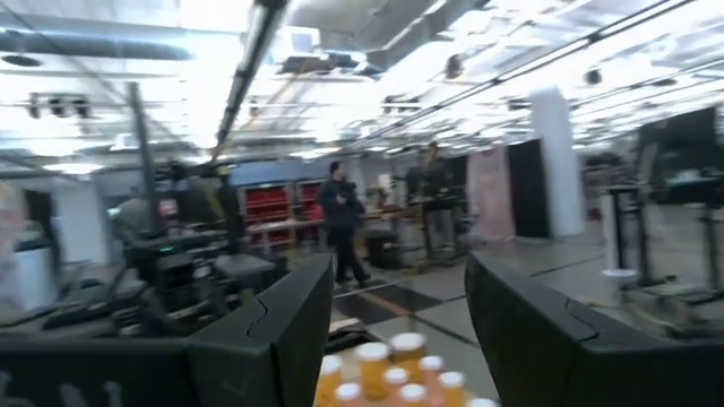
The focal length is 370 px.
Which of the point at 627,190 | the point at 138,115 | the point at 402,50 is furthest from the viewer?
the point at 402,50

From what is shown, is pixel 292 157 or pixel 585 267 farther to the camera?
pixel 292 157

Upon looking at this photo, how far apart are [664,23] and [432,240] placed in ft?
10.84

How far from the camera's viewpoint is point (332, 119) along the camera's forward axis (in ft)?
16.48

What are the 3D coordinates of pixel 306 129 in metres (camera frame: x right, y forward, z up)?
(-0.765, 4.943, 0.989)

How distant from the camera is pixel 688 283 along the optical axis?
9.373 ft

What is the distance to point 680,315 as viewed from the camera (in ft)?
8.27

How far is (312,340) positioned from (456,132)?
5402 millimetres

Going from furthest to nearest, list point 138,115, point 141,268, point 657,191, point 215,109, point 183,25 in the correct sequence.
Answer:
point 215,109 → point 183,25 → point 657,191 → point 138,115 → point 141,268

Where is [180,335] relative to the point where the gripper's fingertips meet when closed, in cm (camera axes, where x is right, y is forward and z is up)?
(-29.2, 46.0, -18.3)

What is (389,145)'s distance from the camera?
517.6cm

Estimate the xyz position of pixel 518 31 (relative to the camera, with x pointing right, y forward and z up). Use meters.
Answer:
(1.656, 3.965, 1.855)

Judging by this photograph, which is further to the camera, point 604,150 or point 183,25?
point 604,150

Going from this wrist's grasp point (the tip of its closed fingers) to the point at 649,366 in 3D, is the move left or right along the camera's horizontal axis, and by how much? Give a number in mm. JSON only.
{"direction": "right", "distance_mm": 23}

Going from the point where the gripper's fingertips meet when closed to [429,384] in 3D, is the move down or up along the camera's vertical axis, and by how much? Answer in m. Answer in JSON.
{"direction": "down", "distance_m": 0.230}

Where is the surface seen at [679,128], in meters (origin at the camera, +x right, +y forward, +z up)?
(2.197, 2.568, 0.530)

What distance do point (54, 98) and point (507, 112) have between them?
545.2 centimetres

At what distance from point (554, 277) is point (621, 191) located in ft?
3.44

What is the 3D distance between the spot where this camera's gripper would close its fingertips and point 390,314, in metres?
3.17

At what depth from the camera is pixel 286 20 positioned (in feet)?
11.39

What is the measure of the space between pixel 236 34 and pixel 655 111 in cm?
485.0

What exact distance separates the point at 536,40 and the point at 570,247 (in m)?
2.52

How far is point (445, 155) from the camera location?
16.423ft

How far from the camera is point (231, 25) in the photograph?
11.791 feet

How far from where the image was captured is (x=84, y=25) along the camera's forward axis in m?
3.30

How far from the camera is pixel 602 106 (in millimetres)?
4620
